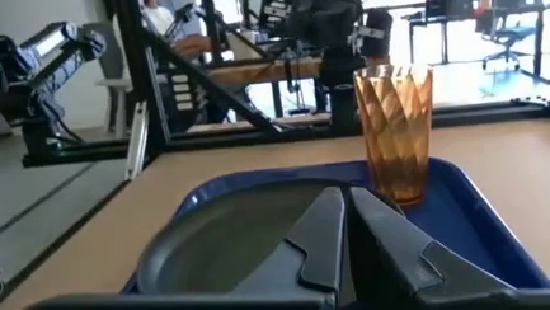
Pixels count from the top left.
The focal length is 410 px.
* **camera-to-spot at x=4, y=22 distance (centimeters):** 421
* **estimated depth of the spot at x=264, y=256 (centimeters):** 43
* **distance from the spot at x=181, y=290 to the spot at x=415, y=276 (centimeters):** 37
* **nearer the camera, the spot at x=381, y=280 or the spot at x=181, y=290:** spot at x=381, y=280
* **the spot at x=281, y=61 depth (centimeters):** 206
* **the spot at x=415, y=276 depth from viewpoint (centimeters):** 6
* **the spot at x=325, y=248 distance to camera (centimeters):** 7
